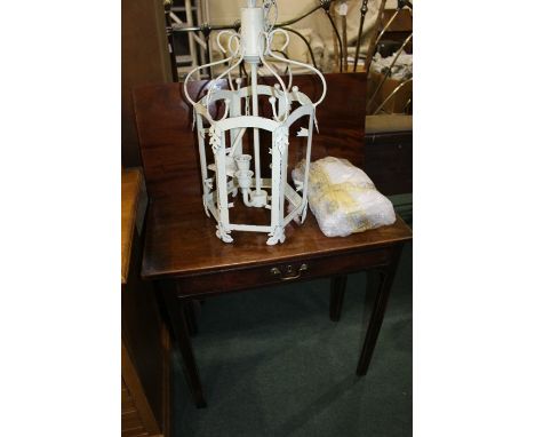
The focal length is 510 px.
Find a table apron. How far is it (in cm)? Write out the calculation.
Position in the image: (274, 278)
Edges: (178, 287), (391, 255)
Apparent span = sqrt((391 - 178)^2 + (287 - 255)^2) = 215 px
Actual span: about 67.0 cm
Depth = focal length * actual span / apparent span = 510 * 67.0 / 215 = 158.9 cm
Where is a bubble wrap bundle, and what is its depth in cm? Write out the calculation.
Position in the image: (343, 198)
Edges: (297, 166), (386, 224)
Apparent span = sqrt((386 - 297)^2 + (224 - 166)^2) = 106 px
Actual span: about 33.7 cm
Depth = focal length * actual span / apparent span = 510 * 33.7 / 106 = 162.1 cm
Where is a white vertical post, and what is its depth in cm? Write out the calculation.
Position in the image: (255, 129)
Edges: (253, 63), (258, 191)
Apparent span = sqrt((258 - 253)^2 + (191 - 63)^2) = 128 px
Actual span: about 36.3 cm
Depth = focal length * actual span / apparent span = 510 * 36.3 / 128 = 144.6 cm
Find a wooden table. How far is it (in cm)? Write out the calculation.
Position in the image: (248, 254)
Edges: (148, 190), (397, 256)
Apparent span = sqrt((397 - 148)^2 + (256 - 190)^2) = 258 px
Actual span: about 84.2 cm
Depth = focal length * actual span / apparent span = 510 * 84.2 / 258 = 166.4 cm
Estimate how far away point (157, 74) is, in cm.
180.7
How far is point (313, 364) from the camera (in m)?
2.19
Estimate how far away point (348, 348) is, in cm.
226.2
